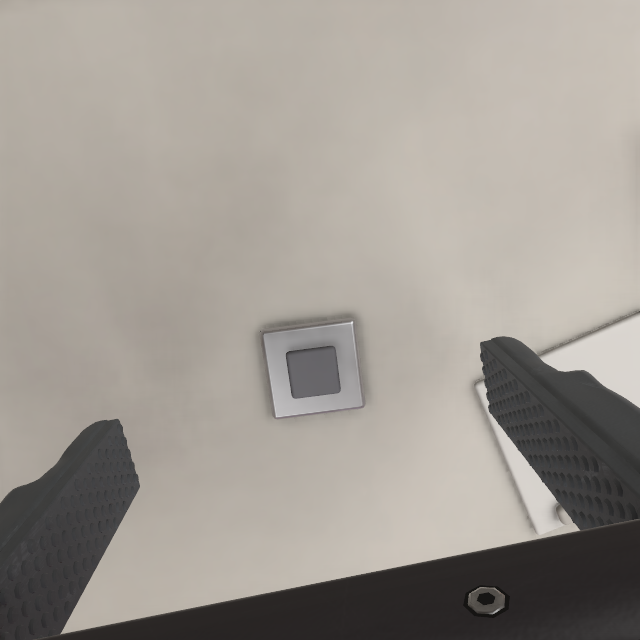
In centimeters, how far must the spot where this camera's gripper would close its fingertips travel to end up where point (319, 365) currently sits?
3.2

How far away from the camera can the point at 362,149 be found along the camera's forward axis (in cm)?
20.3

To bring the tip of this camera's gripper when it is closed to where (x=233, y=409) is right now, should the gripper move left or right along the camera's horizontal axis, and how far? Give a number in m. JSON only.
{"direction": "left", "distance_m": 0.028}

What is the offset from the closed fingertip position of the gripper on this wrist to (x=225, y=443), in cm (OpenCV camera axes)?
(-3.1, 1.7, 4.3)

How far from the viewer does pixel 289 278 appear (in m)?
0.212

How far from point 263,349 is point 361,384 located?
0.038 metres

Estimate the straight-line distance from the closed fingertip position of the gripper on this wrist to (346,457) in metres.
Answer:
0.053

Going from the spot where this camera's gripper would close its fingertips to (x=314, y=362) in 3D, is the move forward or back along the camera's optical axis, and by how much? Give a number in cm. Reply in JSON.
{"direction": "forward", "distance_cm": 2.9}

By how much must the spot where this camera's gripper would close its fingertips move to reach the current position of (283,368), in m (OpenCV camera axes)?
(-0.009, -0.012, 0.032)

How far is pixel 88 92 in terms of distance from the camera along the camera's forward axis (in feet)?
0.645

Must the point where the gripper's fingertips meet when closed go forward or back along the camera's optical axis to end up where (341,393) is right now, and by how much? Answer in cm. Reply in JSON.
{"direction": "forward", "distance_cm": 3.5}

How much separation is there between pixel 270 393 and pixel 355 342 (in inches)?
1.43

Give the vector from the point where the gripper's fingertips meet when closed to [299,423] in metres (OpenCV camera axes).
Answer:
(-0.003, 0.010, 0.042)

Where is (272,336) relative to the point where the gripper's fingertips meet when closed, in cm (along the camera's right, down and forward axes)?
(-1.3, -2.3, 3.0)

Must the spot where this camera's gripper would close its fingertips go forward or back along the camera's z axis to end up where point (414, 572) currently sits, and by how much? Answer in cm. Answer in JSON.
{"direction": "back", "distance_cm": 11.4}

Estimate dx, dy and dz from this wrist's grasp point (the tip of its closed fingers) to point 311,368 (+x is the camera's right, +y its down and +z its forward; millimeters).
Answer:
(1, -12, 30)

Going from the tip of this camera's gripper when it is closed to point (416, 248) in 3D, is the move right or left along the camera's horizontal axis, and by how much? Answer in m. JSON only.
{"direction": "right", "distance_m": 0.038}

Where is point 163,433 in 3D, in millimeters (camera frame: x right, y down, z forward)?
(-59, 43, 225)

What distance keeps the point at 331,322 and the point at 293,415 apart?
0.038m

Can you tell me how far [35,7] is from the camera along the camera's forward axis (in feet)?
0.625
